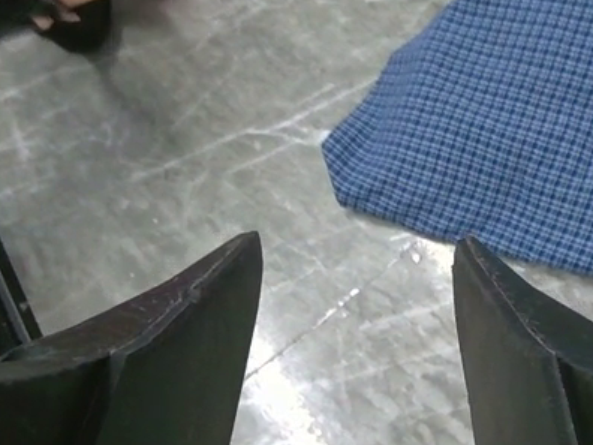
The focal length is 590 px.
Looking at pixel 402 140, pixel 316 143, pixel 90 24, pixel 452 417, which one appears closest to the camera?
pixel 452 417

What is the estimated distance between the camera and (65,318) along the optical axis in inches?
18.90

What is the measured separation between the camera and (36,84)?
0.577m

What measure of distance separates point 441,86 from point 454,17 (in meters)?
0.055

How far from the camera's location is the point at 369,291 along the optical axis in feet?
1.324

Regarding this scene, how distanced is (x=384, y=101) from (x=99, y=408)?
1.241 feet

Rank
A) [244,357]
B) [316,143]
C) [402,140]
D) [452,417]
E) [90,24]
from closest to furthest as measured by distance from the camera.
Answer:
1. [244,357]
2. [452,417]
3. [402,140]
4. [316,143]
5. [90,24]

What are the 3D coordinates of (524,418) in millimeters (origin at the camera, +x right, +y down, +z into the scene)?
(30, 25, 75)

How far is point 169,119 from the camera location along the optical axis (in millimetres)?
510

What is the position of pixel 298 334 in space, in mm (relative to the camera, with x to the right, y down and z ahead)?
(3, 76, 411)

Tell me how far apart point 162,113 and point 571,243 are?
0.346 m

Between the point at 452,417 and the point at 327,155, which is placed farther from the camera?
the point at 327,155

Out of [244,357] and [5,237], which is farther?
[5,237]

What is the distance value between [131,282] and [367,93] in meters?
0.231

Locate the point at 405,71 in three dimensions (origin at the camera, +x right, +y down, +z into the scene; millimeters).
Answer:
(78, -109, 410)

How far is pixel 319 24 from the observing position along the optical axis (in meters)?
0.491

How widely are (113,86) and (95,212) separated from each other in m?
0.120

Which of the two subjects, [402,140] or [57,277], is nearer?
[402,140]

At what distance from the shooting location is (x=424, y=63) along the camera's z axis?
393 millimetres

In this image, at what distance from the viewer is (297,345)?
409 mm

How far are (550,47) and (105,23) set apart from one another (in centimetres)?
39.1

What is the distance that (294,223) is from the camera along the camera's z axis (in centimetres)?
43.9

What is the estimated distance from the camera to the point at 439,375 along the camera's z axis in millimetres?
370
